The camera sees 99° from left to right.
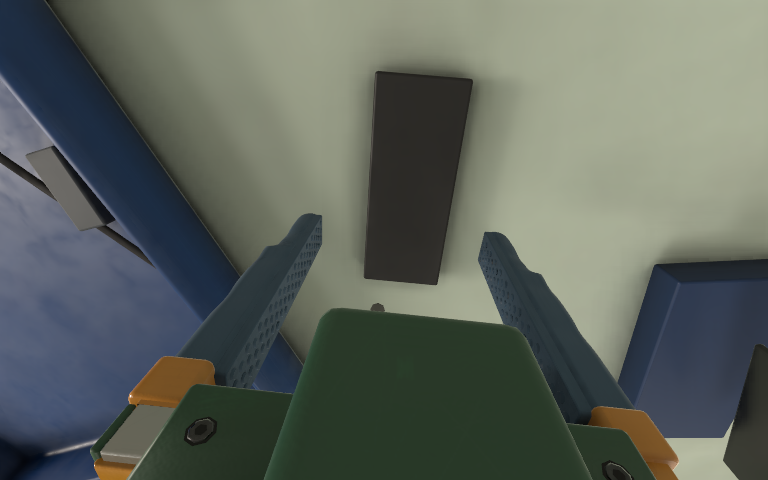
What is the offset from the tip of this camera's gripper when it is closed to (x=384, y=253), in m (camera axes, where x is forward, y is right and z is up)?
(0.085, -0.009, -0.012)

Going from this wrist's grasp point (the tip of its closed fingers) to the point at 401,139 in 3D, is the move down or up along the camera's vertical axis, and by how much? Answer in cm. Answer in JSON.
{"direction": "up", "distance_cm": 6.4}

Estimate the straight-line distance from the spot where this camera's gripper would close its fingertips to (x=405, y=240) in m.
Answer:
0.079

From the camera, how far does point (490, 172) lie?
0.239 m

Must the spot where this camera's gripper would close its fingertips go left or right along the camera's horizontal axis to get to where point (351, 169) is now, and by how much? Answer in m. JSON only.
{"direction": "left", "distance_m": 0.033}

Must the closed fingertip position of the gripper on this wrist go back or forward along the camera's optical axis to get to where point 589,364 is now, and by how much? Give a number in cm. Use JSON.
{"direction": "back", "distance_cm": 8.1}

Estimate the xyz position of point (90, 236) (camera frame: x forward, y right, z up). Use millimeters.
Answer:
(271, -242, 3)

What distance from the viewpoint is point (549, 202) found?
0.247m

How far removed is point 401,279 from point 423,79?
14.4cm

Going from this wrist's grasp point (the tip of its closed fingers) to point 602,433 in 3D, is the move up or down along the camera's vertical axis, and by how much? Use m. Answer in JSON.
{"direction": "down", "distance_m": 0.036}

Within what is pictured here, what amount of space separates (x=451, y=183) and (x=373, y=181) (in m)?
0.054

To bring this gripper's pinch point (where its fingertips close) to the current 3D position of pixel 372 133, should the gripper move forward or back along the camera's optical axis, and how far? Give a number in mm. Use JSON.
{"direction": "forward", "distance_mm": 46}

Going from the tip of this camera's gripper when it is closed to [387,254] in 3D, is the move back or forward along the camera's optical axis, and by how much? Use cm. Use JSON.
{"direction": "forward", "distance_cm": 8.5}

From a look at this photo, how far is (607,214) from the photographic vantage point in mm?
248

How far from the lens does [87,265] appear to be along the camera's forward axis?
284 millimetres

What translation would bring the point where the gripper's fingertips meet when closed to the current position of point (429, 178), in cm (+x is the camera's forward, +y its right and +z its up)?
(5.7, 2.2, 4.1)

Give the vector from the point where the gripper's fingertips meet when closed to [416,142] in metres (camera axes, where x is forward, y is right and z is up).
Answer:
(0.047, 0.012, 0.063)

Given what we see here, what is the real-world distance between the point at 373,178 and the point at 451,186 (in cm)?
5.4

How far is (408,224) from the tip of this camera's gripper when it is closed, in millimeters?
74

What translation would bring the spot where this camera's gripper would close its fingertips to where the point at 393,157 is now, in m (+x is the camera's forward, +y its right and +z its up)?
(0.052, -0.003, 0.054)
